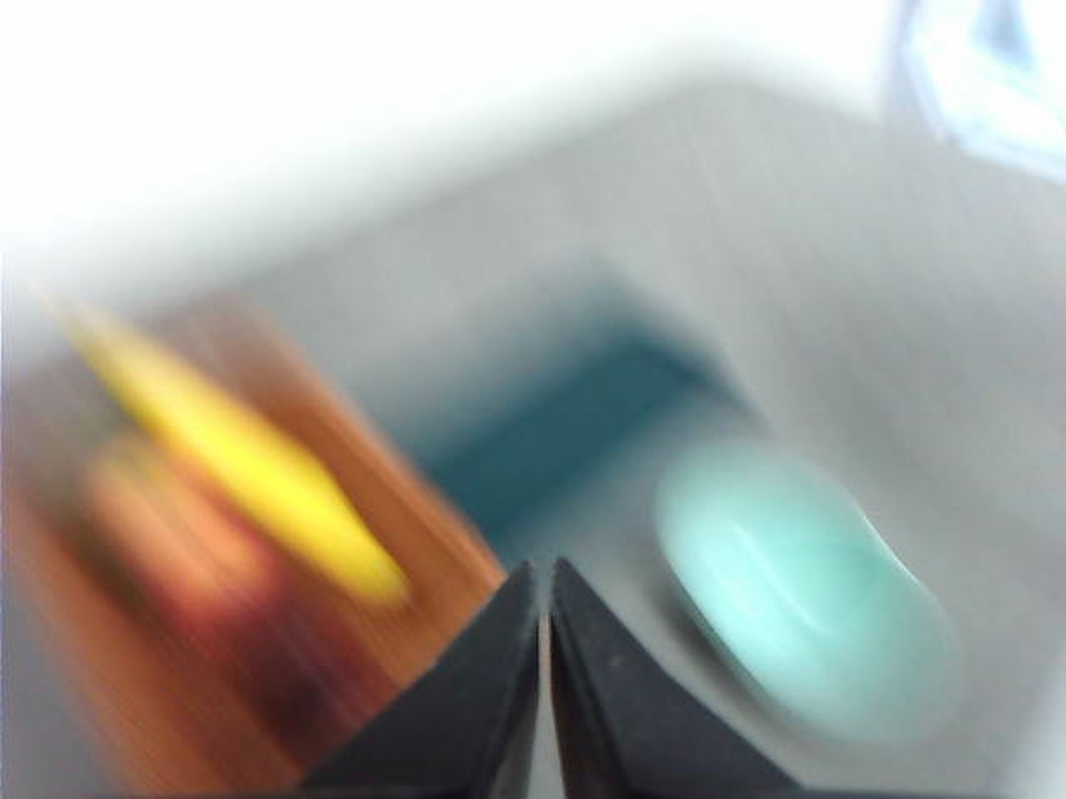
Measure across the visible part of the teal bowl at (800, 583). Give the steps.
Physical span ≈ 20.9 cm
Edges: (682, 456), (912, 727)
Span in the image = √((912 − 682)² + (727 − 456)²) = 355 px
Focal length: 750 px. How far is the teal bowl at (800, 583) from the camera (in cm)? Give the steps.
Distance = focal length × physical span / span in the image = 750 × 20.9 / 355 = 44.2 cm
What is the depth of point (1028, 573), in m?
0.471
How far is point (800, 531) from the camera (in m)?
0.484
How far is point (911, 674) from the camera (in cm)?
42.1
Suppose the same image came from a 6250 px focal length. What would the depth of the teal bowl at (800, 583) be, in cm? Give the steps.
Distance = focal length × physical span / span in the image = 6250 × 20.9 / 355 = 368.0 cm
